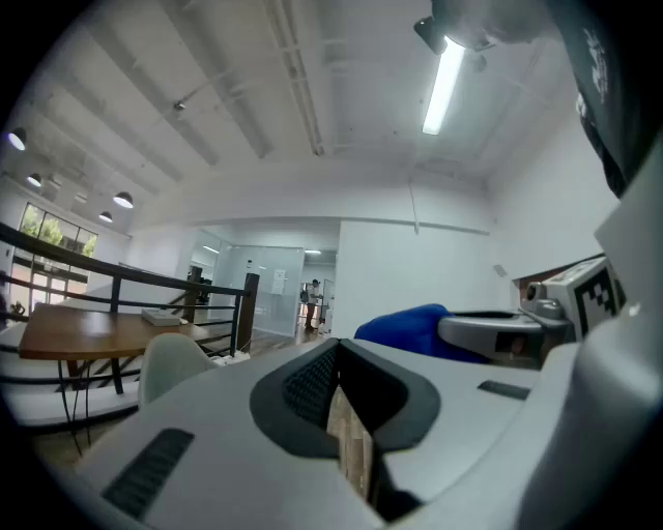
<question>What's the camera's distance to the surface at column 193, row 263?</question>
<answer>3.29 m</answer>
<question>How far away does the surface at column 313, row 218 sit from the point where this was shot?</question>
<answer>2.19 m</answer>
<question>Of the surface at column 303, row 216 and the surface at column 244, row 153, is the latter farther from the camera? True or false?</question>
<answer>true</answer>
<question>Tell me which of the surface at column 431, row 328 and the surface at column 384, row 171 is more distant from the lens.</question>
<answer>the surface at column 384, row 171</answer>
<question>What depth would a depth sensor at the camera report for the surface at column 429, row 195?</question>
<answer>2.07 m</answer>
